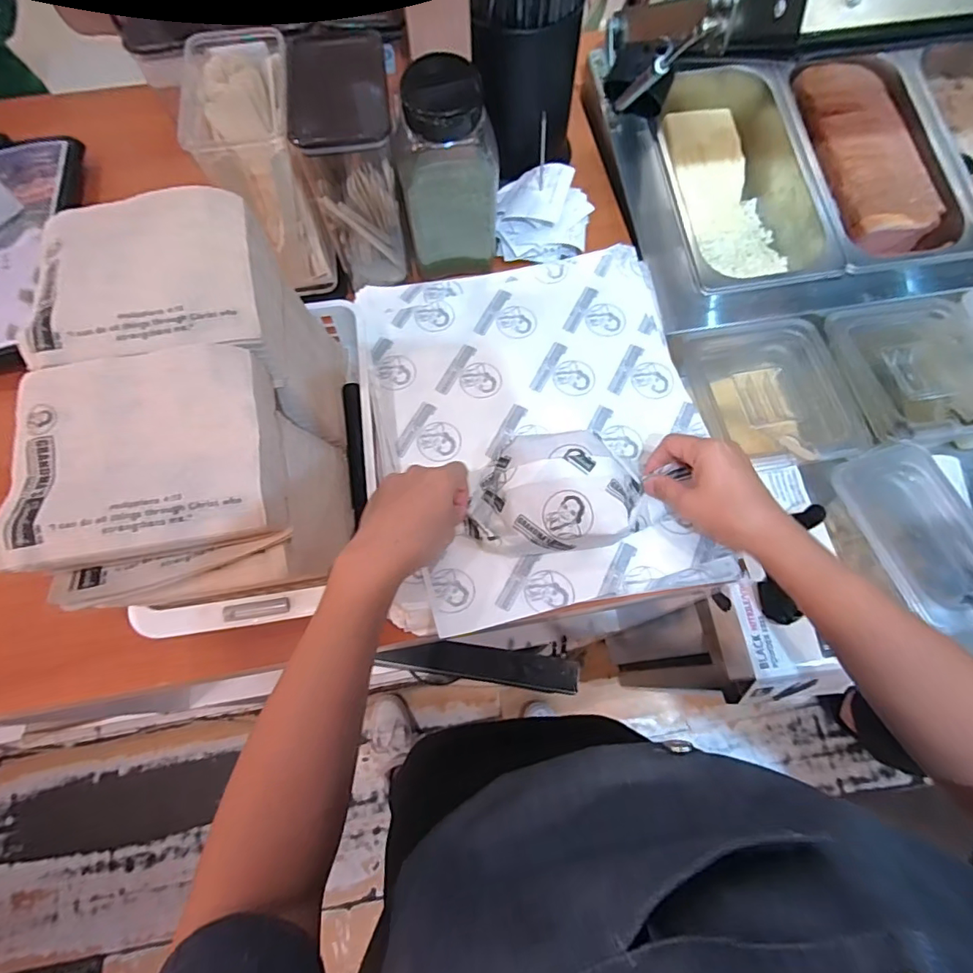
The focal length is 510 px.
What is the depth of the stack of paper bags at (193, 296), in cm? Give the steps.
Edges: (33, 296), (346, 374)
Real size: about 26.5 cm
Apparent size = sqrt((346 - 33)^2 + (374 - 296)^2) = 323 px
Distance from the camera = focal length * real size / apparent size = 510 * 26.5 / 323 = 41.8 cm
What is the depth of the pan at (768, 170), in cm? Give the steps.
Edges: (707, 68), (775, 284)
Real size: about 28.6 cm
Apparent size = sqrt((775 - 707)^2 + (284 - 68)^2) = 226 px
Distance from the camera = focal length * real size / apparent size = 510 * 28.6 / 226 = 64.5 cm
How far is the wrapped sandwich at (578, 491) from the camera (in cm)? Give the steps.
Edges: (467, 530), (667, 511)
Real size: about 17.4 cm
Apparent size = sqrt((667 - 467)^2 + (530 - 511)^2) = 201 px
Distance from the camera = focal length * real size / apparent size = 510 * 17.4 / 201 = 44.1 cm
